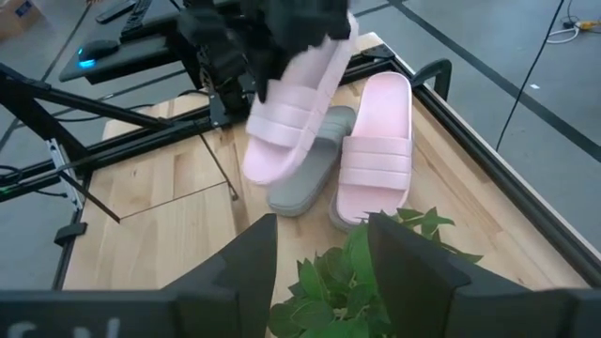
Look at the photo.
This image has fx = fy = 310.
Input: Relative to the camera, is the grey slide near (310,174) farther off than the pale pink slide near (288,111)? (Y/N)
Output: Y
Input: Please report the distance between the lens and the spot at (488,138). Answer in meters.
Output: 1.62 m
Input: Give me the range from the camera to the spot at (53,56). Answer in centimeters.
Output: 341 cm
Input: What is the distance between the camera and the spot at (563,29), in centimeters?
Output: 202 cm
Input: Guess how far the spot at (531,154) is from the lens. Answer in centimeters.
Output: 148 cm
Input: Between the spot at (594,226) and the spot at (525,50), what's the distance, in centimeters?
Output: 133 cm
